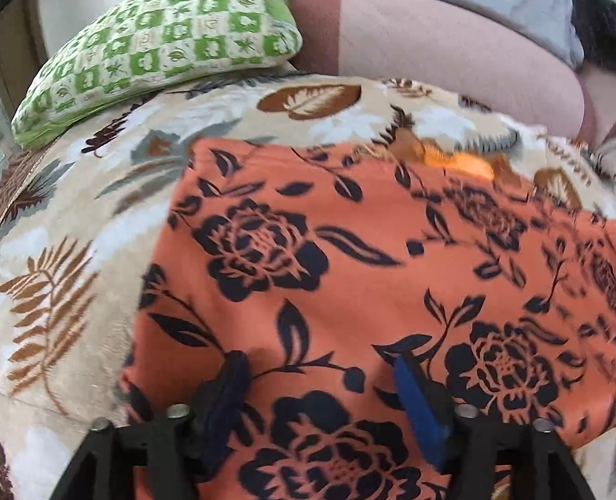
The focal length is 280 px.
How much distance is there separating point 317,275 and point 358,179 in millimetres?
94

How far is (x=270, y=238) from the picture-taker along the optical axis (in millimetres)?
166

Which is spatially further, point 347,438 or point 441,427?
point 347,438

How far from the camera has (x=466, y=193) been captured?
211 mm

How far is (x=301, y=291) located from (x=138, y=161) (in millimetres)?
245

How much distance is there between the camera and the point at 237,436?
0.311ft

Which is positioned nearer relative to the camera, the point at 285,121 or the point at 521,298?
the point at 521,298

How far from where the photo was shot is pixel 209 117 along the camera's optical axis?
12.16 inches

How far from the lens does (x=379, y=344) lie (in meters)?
0.126

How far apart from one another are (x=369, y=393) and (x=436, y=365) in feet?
0.126

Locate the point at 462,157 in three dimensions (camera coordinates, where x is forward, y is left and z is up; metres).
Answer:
(0.256, -0.162, 0.103)

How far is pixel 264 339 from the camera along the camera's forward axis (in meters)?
0.124

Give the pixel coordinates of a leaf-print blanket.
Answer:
[69, 298]

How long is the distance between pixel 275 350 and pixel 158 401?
58 millimetres

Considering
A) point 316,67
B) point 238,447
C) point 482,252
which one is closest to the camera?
point 238,447

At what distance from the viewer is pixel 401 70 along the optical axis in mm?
436

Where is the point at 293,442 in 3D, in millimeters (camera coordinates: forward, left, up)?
(95, 7, -78)

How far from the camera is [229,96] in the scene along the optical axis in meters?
0.339
